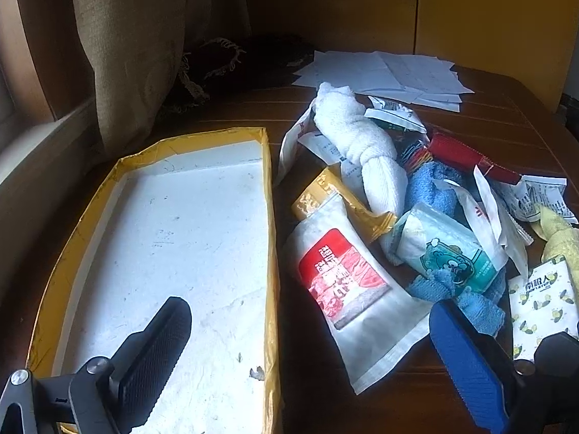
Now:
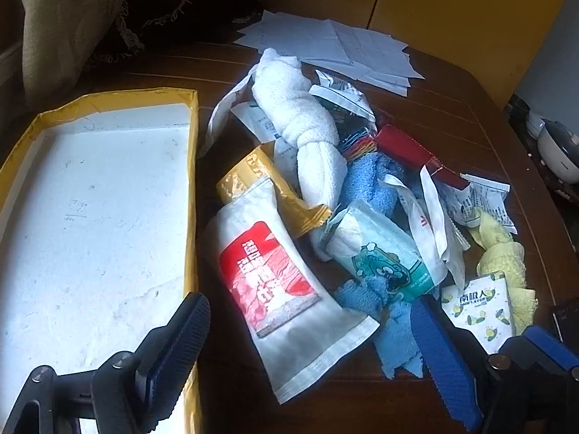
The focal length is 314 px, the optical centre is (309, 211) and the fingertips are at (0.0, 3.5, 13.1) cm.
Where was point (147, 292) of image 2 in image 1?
[233, 302]
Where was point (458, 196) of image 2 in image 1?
[515, 193]
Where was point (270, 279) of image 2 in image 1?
[344, 276]
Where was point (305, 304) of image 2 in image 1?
[377, 294]
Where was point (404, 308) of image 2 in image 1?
[471, 298]
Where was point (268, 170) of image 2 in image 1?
[337, 187]
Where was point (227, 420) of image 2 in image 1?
[306, 412]
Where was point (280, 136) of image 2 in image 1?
[345, 158]
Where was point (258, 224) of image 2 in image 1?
[331, 231]
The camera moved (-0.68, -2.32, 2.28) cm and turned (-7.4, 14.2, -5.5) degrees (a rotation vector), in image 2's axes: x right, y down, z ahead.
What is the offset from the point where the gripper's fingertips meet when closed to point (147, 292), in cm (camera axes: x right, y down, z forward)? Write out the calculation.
Match in image 1: (233, 302)
Lens distortion: too large to triangulate
Depth ≈ 18.6 cm
Right of the camera ≈ -10.9 cm
Down from the camera ≈ 5.4 cm
Offset = (right, down, depth) - fingertips = (-10.9, 5.4, 18.6) - (0.0, 3.5, 13.1) = (-10.9, 1.9, 5.5) cm
Between the fingers? no
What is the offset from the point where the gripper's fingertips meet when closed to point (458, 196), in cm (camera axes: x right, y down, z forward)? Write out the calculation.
Match in image 1: (515, 193)
Lens distortion: too large to triangulate
Depth ≈ 28.8 cm
Right of the camera ≈ 14.8 cm
Down from the camera ≈ -1.6 cm
Offset = (right, down, depth) - fingertips = (14.8, -1.6, 28.8) - (0.0, 3.5, 13.1) = (14.8, -5.1, 15.7) cm
Between the fingers? no
